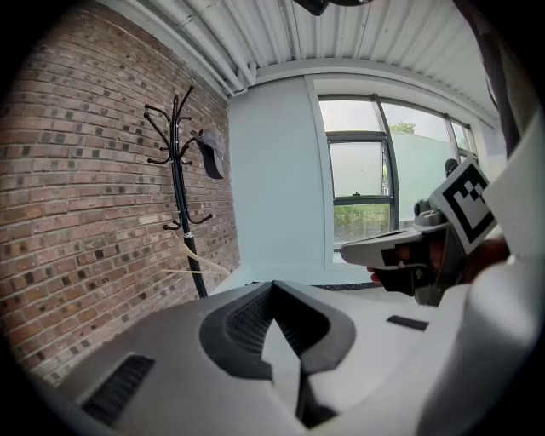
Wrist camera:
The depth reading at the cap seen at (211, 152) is 55 centimetres.
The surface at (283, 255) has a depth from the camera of 150 centimetres.
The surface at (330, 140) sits 148 centimetres from the camera.
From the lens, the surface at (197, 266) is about 60 centimetres away.
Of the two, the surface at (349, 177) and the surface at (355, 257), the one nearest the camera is the surface at (355, 257).
